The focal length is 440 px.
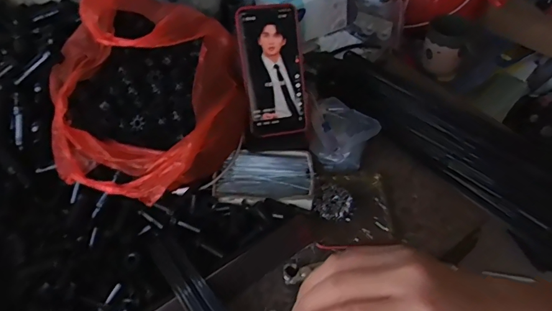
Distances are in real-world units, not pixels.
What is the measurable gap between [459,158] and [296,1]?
0.375 metres

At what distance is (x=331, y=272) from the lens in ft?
0.799

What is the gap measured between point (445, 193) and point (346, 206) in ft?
0.491

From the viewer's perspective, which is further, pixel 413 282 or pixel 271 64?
pixel 271 64

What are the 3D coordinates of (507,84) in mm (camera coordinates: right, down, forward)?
(541, -166, 990)

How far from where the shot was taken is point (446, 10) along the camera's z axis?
2.972 feet

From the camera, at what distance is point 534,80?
1245 millimetres

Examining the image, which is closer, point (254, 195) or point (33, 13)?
point (254, 195)

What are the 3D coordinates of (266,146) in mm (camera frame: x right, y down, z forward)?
(-12, -12, 592)

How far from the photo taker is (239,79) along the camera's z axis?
0.559m

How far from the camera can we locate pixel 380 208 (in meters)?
0.575

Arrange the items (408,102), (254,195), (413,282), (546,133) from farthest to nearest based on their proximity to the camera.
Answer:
(546,133) > (408,102) > (254,195) > (413,282)

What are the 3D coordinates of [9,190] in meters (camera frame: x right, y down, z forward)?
(-0.293, 0.039, 0.499)

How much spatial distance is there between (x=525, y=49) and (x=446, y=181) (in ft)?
1.944

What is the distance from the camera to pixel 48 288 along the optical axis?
0.452 m

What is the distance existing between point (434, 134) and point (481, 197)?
10.9cm

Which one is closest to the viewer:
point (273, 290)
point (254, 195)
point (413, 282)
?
point (413, 282)

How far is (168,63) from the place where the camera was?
1.830 feet

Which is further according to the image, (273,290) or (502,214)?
(502,214)

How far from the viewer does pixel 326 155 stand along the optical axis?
605 millimetres

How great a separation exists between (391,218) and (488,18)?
0.592 meters

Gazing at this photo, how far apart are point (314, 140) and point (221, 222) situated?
17.5 cm

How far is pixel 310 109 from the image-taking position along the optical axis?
2.109 ft
